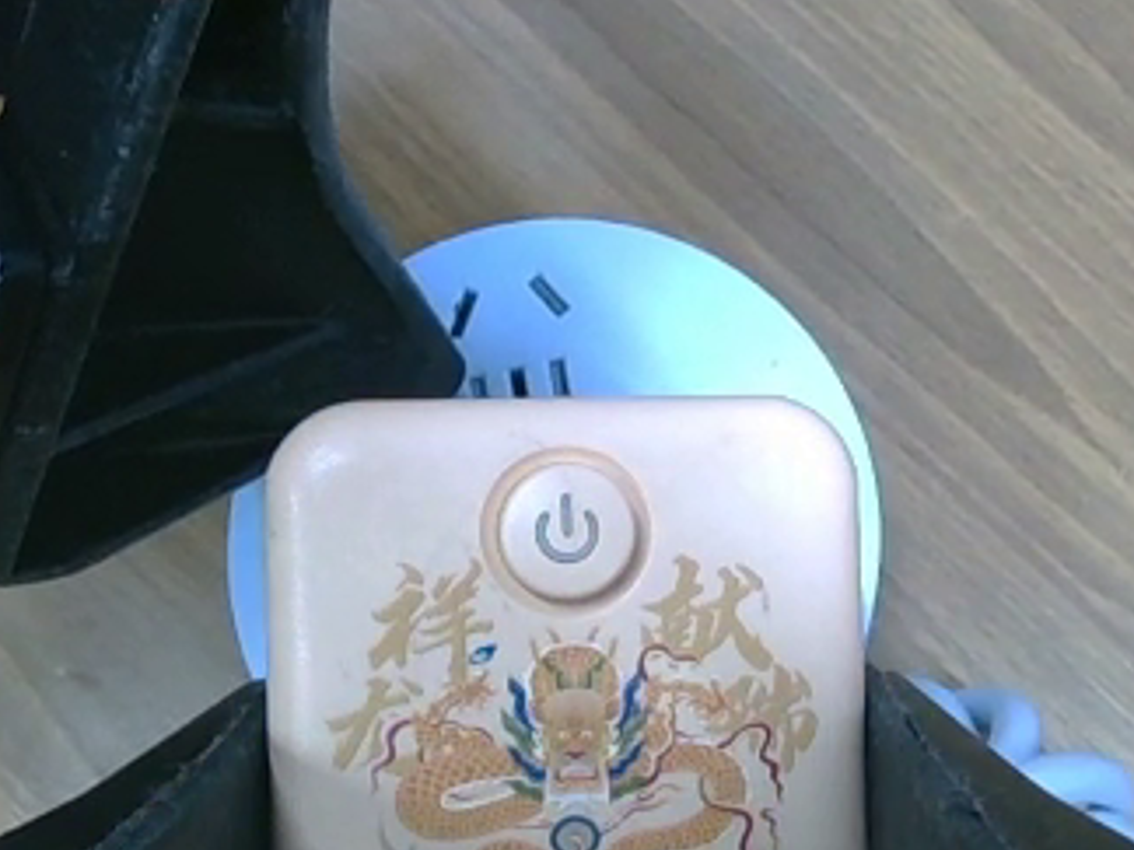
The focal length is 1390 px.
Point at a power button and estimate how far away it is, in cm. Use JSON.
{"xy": [568, 529], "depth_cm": 12.6}
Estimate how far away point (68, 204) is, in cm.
12.4
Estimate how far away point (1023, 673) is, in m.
0.231
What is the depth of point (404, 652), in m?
0.125
